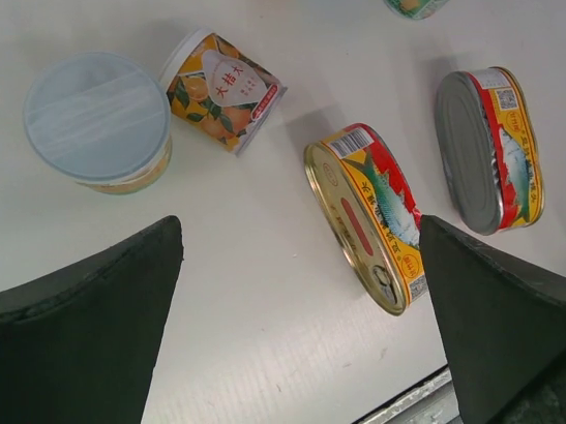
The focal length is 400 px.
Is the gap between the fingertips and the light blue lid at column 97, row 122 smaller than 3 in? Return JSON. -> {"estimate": false}
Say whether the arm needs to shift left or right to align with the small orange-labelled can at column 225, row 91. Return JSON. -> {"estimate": "left"}
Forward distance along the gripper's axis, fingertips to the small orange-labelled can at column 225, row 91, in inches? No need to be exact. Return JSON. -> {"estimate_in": 5}
